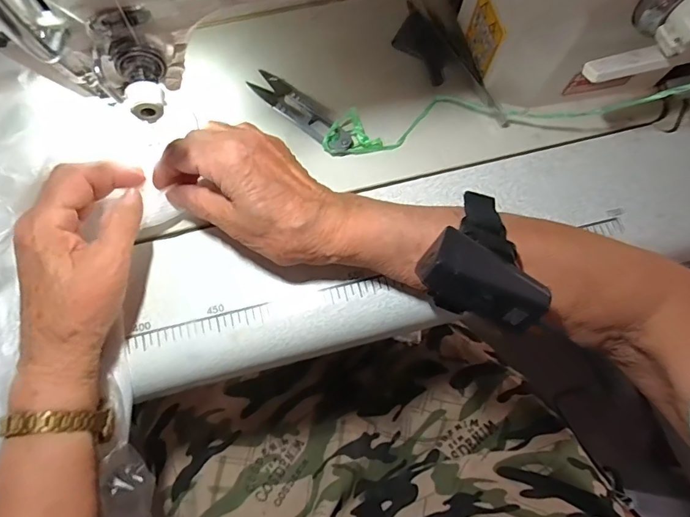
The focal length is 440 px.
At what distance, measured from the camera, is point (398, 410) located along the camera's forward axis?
0.519 metres

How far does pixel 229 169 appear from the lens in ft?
0.843

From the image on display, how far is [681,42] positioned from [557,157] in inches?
4.03

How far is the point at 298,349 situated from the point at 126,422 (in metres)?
0.123

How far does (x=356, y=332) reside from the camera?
0.315 metres

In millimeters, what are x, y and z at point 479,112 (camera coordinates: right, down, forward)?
(105, -114, 346)

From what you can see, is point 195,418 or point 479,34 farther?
point 195,418

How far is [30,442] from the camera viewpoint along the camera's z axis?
234 mm

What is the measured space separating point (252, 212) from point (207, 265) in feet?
0.242

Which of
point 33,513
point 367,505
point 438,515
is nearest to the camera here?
point 33,513

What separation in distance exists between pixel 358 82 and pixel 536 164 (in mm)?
155

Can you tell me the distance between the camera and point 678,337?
24.1 centimetres

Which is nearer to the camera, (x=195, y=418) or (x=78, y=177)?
(x=78, y=177)

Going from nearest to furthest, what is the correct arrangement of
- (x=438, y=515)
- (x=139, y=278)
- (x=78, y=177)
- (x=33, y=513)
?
1. (x=33, y=513)
2. (x=78, y=177)
3. (x=139, y=278)
4. (x=438, y=515)

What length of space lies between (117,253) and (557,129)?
1.074ft

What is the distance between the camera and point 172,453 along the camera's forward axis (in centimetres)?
46.3

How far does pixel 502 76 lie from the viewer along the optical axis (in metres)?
0.326

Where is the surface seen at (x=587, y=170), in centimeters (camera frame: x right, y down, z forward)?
(18.3, -6.7, 33.5)

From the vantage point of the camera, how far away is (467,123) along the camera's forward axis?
349 mm

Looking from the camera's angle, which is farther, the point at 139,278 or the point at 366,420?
the point at 366,420

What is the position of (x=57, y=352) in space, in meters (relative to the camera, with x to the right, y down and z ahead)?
(-0.158, 0.052, 0.245)

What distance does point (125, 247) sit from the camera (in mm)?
264

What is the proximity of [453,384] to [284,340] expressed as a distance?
26.0 cm
